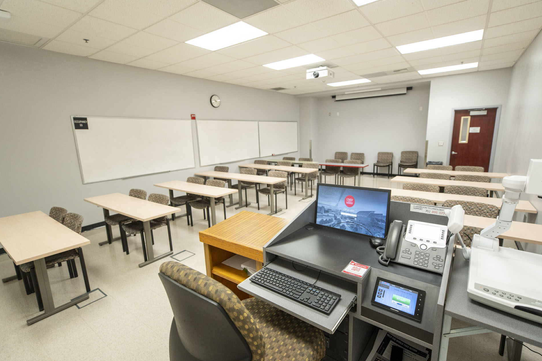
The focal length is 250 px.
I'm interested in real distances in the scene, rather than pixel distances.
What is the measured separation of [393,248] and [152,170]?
16.7 ft

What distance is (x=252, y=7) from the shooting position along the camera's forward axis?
2.59m

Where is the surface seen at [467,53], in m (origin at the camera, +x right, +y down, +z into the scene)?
(3.56, -2.30, 4.39)

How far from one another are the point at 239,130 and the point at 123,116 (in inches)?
121

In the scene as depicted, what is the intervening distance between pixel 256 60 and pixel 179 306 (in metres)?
4.47

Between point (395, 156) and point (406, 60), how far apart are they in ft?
14.5

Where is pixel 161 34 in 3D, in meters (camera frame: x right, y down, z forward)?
(-1.43, -1.91, 3.25)

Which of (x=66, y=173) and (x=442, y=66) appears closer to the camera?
(x=66, y=173)

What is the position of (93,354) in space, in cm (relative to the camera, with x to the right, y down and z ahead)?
(-135, 133, 188)

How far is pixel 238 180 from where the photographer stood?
520cm

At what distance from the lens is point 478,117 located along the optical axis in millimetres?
6113

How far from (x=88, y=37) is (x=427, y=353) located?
4.76m

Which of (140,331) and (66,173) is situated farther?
(66,173)

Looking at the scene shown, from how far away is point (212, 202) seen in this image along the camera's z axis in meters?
3.93

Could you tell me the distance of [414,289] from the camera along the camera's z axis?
1099 mm

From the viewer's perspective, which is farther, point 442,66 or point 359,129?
point 359,129

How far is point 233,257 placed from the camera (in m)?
2.11

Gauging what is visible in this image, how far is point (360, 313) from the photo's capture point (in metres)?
1.16

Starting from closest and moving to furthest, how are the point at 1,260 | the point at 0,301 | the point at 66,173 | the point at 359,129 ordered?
the point at 0,301 < the point at 1,260 < the point at 66,173 < the point at 359,129

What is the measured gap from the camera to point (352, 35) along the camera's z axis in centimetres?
341

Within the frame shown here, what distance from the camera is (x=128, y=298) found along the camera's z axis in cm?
250

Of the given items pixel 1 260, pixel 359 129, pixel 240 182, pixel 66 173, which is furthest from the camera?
pixel 359 129

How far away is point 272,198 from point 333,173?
110 inches
